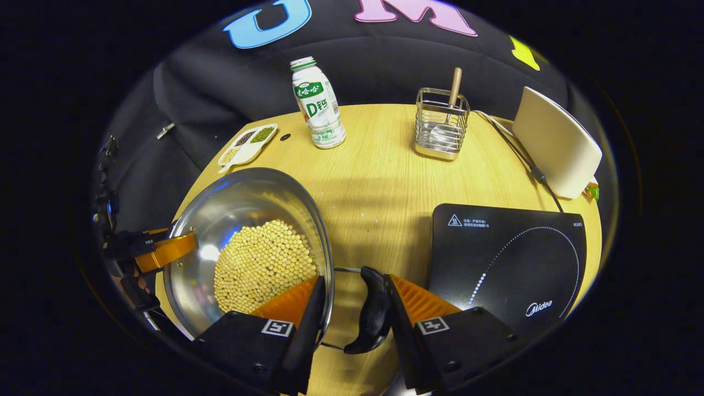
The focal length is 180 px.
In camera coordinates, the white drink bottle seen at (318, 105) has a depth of 23.0 cm.
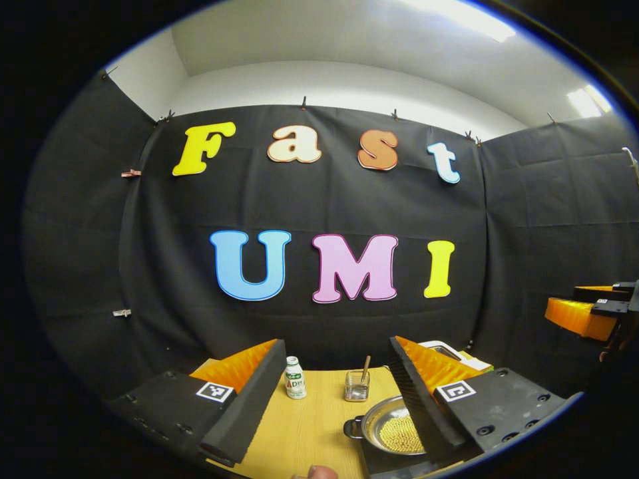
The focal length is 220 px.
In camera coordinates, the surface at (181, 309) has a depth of 73.9 cm.
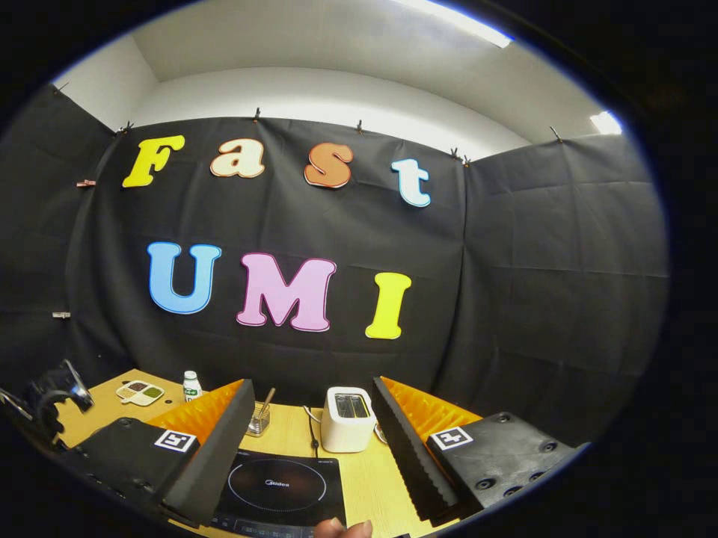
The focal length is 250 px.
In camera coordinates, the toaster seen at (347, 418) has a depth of 48.2 cm.
